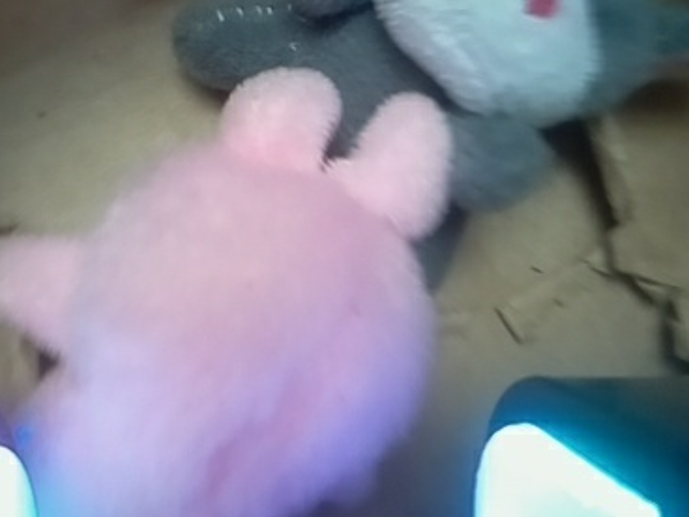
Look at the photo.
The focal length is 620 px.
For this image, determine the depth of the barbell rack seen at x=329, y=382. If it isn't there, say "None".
None
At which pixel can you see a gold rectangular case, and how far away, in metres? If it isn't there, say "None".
None
